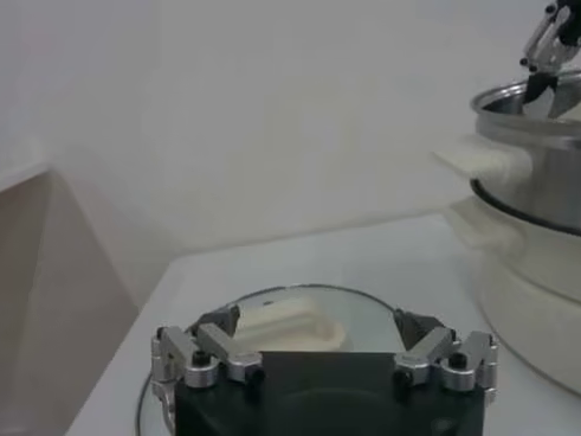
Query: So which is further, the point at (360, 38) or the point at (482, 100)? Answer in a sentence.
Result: My answer is the point at (360, 38).
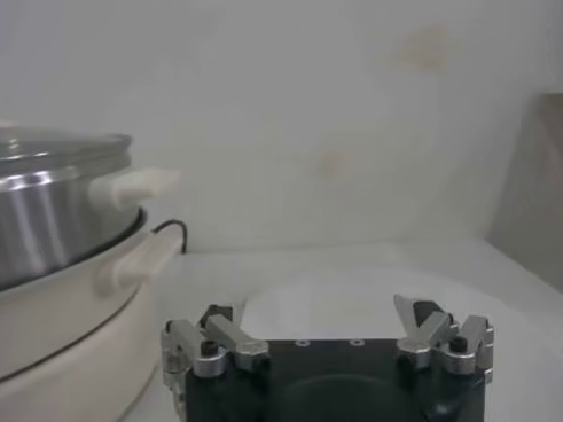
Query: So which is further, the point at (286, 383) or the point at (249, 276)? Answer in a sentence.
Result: My answer is the point at (249, 276).
